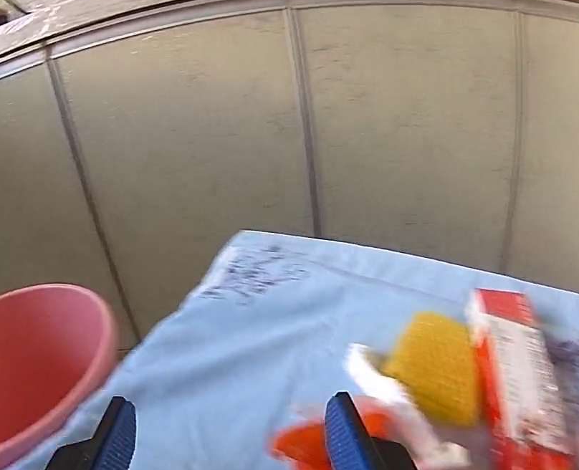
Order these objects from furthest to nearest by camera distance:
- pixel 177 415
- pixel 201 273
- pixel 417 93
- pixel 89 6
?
pixel 201 273 → pixel 417 93 → pixel 89 6 → pixel 177 415

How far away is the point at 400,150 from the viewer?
73.4cm

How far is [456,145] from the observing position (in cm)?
73.4

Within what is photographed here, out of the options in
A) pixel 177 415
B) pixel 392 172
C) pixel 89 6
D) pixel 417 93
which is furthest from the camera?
pixel 392 172

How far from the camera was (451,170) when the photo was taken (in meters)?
0.754

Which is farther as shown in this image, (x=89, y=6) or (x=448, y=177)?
(x=448, y=177)

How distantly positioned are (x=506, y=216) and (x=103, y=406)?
2.612 ft

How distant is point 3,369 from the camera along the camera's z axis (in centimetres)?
37.8

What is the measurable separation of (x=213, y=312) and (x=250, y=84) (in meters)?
0.451

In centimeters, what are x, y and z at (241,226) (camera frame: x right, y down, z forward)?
(-8.5, -1.6, 78.2)

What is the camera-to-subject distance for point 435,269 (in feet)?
1.118

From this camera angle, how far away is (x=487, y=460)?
202 millimetres

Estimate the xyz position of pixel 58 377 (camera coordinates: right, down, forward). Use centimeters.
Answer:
(-24.9, 15.2, 41.3)

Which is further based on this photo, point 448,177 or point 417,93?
point 448,177

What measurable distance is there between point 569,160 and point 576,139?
0.150 feet

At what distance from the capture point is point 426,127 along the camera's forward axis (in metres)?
0.717

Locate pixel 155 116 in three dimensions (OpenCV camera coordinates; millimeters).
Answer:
(-210, -197, 678)

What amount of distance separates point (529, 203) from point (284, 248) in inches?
25.20

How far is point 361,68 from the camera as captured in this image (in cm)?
66.5

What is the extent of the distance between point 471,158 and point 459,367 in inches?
23.21

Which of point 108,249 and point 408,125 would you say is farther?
point 108,249

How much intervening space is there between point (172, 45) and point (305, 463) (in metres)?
0.629

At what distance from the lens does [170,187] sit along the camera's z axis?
2.416ft
